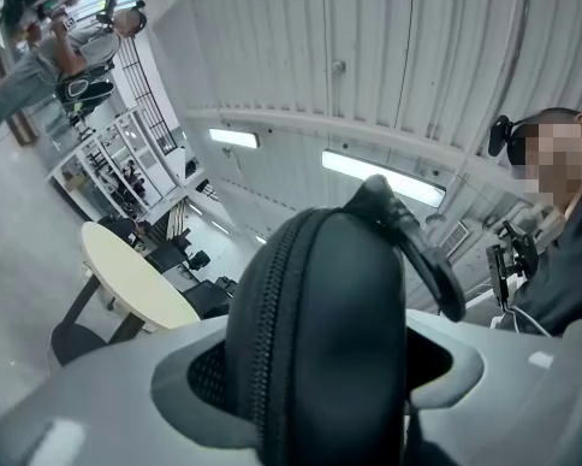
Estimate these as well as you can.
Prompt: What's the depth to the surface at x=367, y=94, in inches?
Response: About 50.5 in from the camera.

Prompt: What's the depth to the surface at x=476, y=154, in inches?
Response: About 38.7 in from the camera.

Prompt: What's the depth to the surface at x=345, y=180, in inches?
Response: About 88.3 in from the camera.

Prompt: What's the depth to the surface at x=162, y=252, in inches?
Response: About 88.3 in from the camera.

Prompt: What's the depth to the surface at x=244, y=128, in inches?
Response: About 106.4 in from the camera.

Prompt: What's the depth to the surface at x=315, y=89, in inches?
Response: About 61.0 in from the camera.

